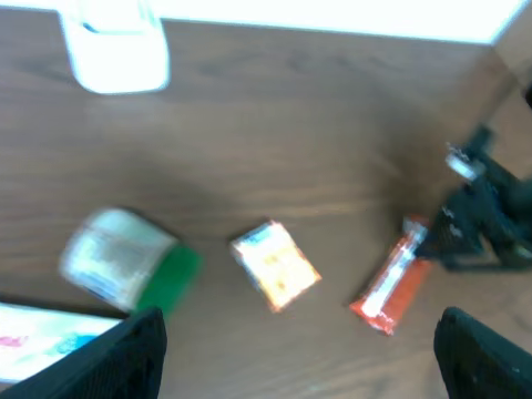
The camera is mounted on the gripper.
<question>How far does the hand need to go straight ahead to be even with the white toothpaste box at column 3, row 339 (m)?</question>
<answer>About 0.108 m.</answer>
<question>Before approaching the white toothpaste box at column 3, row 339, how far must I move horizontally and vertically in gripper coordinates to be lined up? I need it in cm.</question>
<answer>Move 20.4 cm left and 12.4 cm down.</answer>
